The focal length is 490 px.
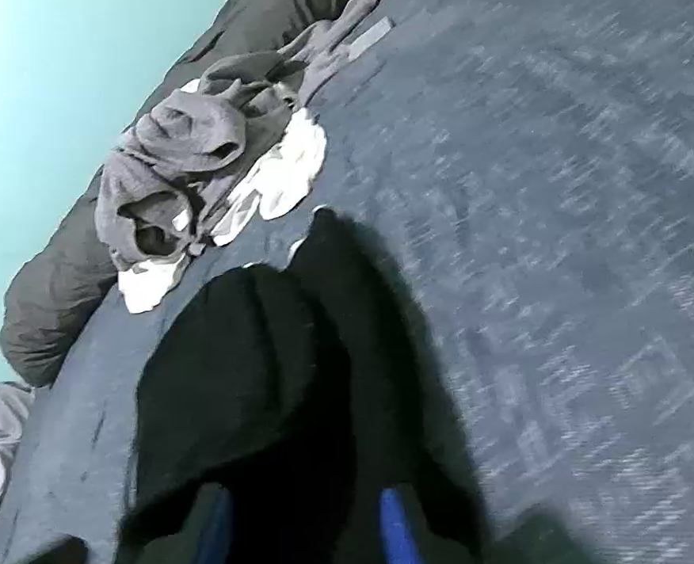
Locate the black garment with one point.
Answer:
(245, 371)

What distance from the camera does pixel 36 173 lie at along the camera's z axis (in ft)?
3.843

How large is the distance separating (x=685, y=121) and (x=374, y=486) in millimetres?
195

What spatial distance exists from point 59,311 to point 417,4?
1026 millimetres

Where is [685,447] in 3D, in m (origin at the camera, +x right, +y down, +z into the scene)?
(0.092, 0.038, 0.101)

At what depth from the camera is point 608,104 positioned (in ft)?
0.671

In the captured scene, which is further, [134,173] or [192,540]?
[134,173]

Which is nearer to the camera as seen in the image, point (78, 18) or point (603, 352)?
point (603, 352)

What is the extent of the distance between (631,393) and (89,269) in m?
1.128

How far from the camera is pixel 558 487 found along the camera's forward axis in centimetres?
12.7

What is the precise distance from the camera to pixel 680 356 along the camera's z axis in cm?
11.8

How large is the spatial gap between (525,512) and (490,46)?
1.093ft

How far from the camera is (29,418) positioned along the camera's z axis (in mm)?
1233

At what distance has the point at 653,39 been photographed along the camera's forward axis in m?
0.196

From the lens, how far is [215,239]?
588 millimetres

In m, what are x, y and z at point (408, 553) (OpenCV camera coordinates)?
(0.013, 0.051, 0.082)

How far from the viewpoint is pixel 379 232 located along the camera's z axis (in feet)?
1.025

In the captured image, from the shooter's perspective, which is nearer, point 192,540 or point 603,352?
point 192,540
